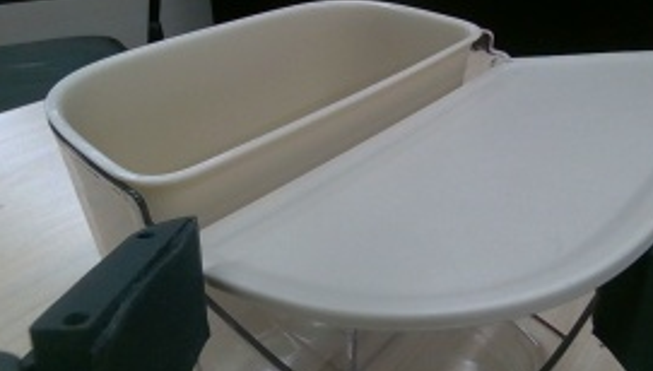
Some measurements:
[request] The open cream basin seen at 261,87 is how far from the camera?
[A] 37in
[B] 18in
[C] 9in
[D] 75in
[reply] [C] 9in
[request] What margin of depth does the spot at pixel 3,92 have over the spot at pixel 34,210?
[A] 6in
[B] 13in
[C] 3in
[D] 29in
[reply] [D] 29in
[request] So how far is the spot at pixel 3,92 from the open cream basin seen at 261,87?
[A] 73in
[B] 41in
[reply] [B] 41in
[request] How far into the scene is the spot at pixel 439,66, counting from the camera?
[A] 7in
[B] 5in
[reply] [A] 7in
[request] is the spot at pixel 239,46 closer than 10in to the camera
[A] No
[B] Yes
[reply] [B] Yes
[request] quick q: the spot at pixel 415,352 under 20in from the cam?
[A] Yes
[B] No
[reply] [A] Yes
